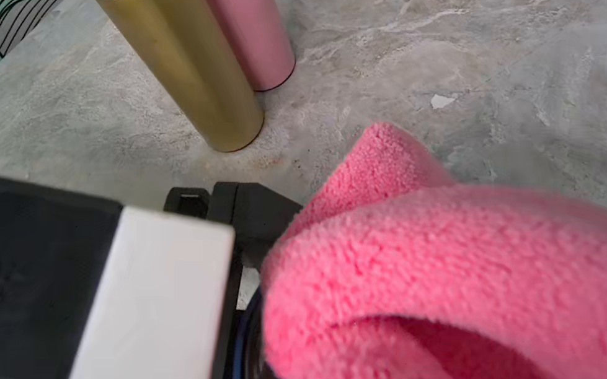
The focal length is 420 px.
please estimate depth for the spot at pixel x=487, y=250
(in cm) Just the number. 6
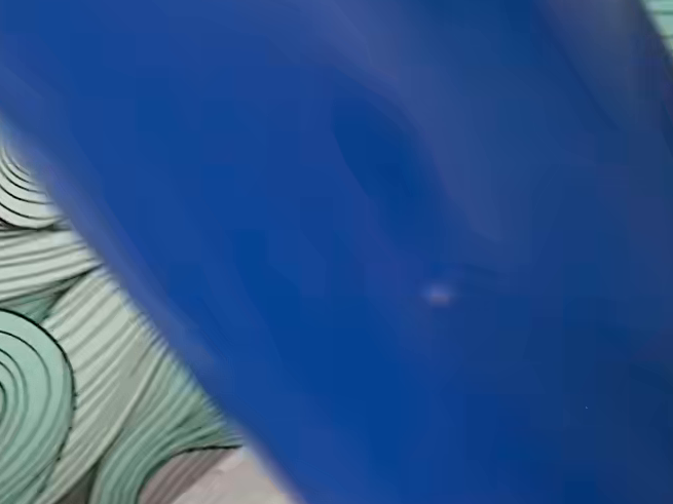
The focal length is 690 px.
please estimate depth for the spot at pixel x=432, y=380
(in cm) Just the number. 6
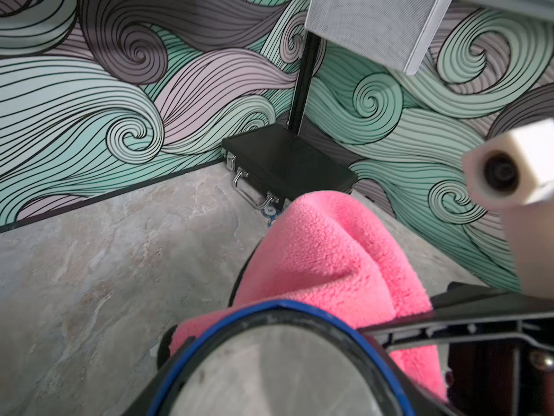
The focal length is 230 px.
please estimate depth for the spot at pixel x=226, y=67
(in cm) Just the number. 55
